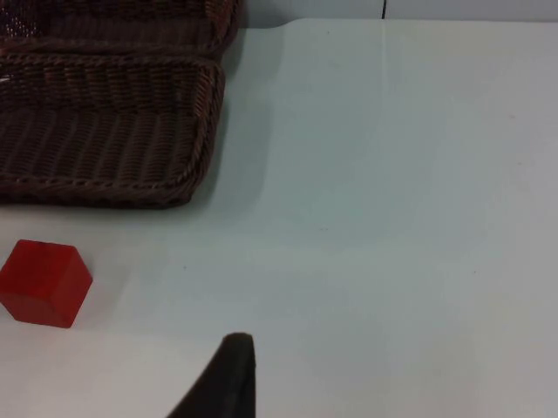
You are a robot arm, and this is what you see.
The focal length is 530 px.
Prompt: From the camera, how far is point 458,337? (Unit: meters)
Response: Looks like 0.417 meters.

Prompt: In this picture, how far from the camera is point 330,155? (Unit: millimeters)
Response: Maybe 552 millimeters.

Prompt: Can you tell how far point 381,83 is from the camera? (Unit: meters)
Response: Depth: 0.628 meters.

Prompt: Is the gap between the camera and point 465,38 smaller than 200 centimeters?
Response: yes

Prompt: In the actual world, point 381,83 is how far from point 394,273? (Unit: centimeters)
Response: About 27.0 centimeters, straight-line.

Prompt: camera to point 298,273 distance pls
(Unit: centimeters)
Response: Roughly 45.9 centimeters.

